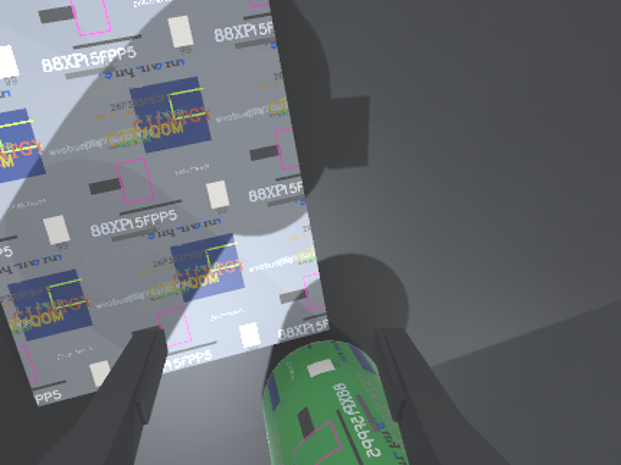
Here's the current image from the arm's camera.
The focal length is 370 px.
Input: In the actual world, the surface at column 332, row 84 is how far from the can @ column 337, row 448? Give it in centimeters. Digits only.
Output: 16.9
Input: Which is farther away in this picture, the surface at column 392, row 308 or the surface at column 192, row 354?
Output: surface at column 392, row 308
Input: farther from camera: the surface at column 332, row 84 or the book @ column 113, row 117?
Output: surface at column 332, row 84
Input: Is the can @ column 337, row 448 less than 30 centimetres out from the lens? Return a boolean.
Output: true
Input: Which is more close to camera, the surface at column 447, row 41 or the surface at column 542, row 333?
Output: surface at column 447, row 41
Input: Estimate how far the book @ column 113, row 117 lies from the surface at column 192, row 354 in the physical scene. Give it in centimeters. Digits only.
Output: 13.1
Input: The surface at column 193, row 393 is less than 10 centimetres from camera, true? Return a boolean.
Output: false
